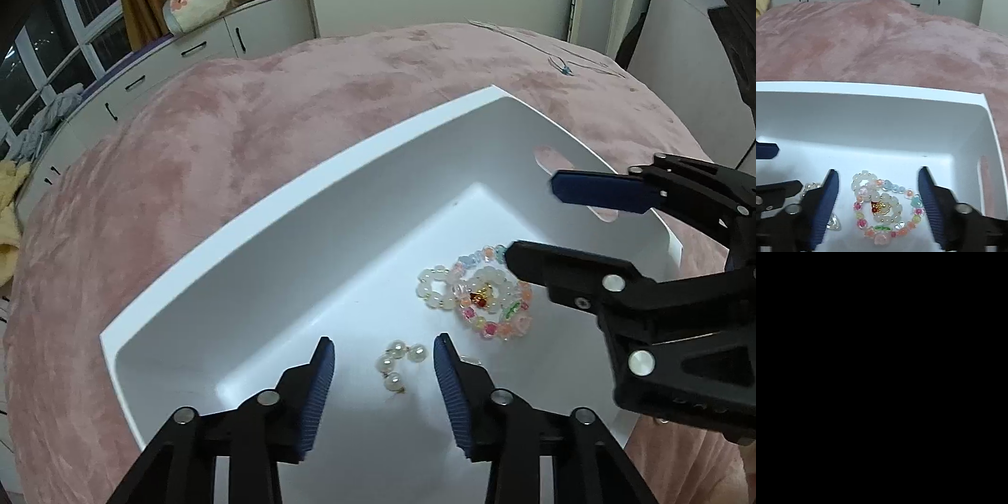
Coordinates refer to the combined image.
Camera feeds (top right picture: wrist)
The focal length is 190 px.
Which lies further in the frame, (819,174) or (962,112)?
(819,174)

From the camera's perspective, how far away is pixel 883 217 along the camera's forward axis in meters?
0.188

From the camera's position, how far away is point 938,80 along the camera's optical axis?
0.301 metres

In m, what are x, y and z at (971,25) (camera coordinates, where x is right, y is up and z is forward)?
(0.272, 0.303, 0.469)

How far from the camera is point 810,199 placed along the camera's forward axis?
8.5cm

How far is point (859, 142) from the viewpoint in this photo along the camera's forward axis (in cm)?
22.5

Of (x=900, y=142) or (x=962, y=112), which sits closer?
(x=962, y=112)

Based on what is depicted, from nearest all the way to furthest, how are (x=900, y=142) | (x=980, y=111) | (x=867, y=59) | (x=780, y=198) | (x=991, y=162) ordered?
(x=780, y=198)
(x=991, y=162)
(x=980, y=111)
(x=900, y=142)
(x=867, y=59)

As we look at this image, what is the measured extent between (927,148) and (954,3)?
1.305 metres

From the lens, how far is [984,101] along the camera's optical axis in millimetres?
160

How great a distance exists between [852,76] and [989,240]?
30.0 cm

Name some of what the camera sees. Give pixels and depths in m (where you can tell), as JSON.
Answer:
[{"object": "white bead bracelet", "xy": [861, 180]}, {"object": "pink bedspread", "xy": [910, 41], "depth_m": 0.375}, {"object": "colourful bead bracelet", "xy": [888, 214]}, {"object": "white bin", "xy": [854, 90], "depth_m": 0.164}]

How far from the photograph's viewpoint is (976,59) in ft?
1.129

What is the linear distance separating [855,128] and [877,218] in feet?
0.332

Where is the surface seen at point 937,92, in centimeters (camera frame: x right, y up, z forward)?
(5.0, 3.0, 16.5)

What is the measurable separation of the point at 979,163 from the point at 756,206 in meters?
0.188

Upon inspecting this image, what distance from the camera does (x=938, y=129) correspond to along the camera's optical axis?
7.64 inches

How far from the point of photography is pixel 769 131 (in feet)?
0.744
